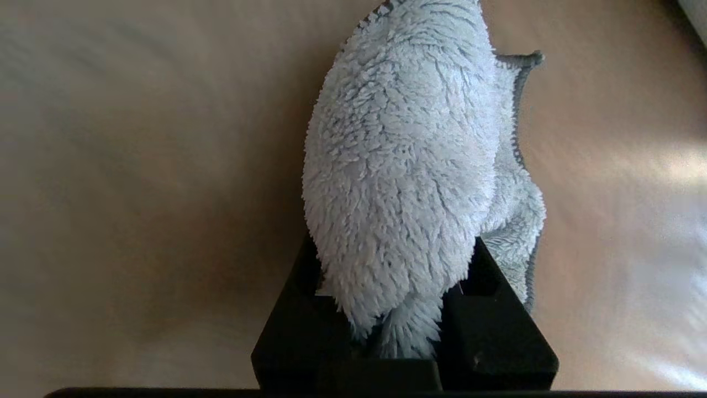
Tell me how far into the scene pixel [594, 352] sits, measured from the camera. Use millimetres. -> 247mm
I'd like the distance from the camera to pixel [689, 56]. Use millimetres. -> 208mm
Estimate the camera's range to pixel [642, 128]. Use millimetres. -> 197mm
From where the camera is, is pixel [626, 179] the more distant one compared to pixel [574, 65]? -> yes
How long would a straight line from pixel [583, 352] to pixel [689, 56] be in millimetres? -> 191mm
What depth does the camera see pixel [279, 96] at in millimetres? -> 121mm
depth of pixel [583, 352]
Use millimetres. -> 238mm
